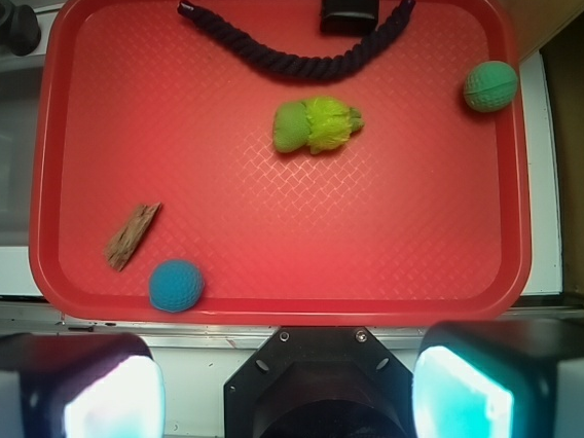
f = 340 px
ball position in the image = <175, 286>
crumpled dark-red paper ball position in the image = Not in this picture.
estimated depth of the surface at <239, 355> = 0.28 m.
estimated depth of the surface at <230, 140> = 0.29 m.
